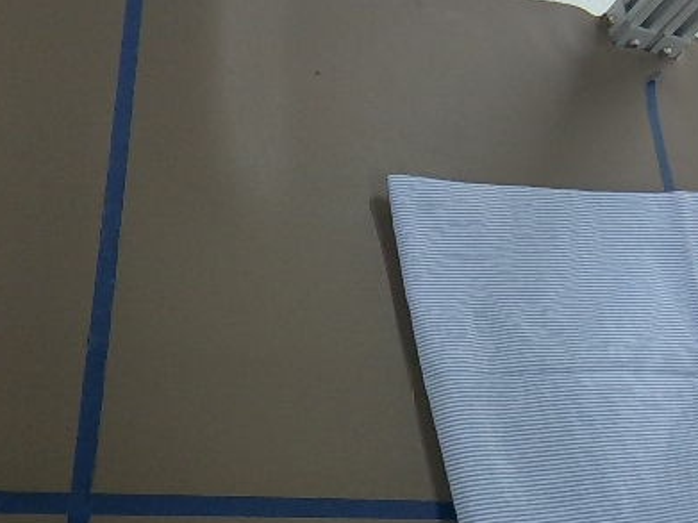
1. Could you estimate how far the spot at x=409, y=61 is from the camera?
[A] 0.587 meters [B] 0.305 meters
A
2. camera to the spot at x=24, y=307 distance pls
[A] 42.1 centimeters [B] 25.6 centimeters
A
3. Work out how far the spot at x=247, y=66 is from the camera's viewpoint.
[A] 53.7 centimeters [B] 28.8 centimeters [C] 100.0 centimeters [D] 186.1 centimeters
A
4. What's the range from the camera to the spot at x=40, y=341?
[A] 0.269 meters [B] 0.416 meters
B
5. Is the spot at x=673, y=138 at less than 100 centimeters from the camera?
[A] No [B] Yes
B
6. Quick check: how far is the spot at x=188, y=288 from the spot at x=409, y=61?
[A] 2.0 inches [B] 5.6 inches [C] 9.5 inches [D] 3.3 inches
C
